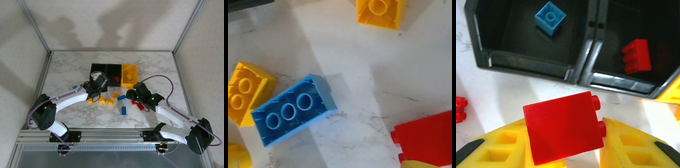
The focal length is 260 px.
[request] Which is closer: the surface at (259, 100), the surface at (437, 94)?
1) the surface at (437, 94)
2) the surface at (259, 100)
[reply] 1)
[request] Please tell me the depth of the long blue brick @ (293, 109) as seen from the camera.
1) 208 mm
2) 354 mm
3) 1025 mm
4) 603 mm
[reply] 1)
[request] Tell me how far into the scene the surface at (388, 158) sits, measured from the camera.
1) 195 mm
2) 50 mm
3) 98 mm
4) 25 mm
[reply] 1)
[request] Camera distance of the tilted yellow brick @ (246, 92)?
1) 102 mm
2) 449 mm
3) 214 mm
[reply] 3)
[request] In three-dimensional space, how far apart are the long blue brick @ (293, 109) and the tilted yellow brick @ (246, 92)?
1) 78 mm
2) 44 mm
[reply] 2)
[request] Could you estimate how far the surface at (355, 24) is from the camera?
1) 208 mm
2) 317 mm
[reply] 1)
